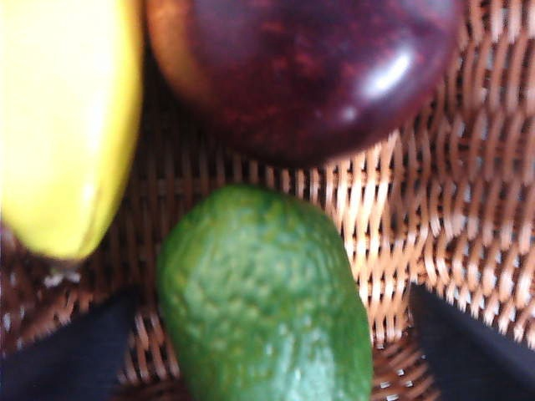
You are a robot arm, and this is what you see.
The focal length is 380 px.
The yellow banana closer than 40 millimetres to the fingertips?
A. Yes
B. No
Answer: B.
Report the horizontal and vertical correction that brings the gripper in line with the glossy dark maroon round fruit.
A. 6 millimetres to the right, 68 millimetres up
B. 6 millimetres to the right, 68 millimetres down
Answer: A.
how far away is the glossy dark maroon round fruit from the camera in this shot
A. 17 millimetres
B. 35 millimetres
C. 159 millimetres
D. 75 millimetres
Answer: D.
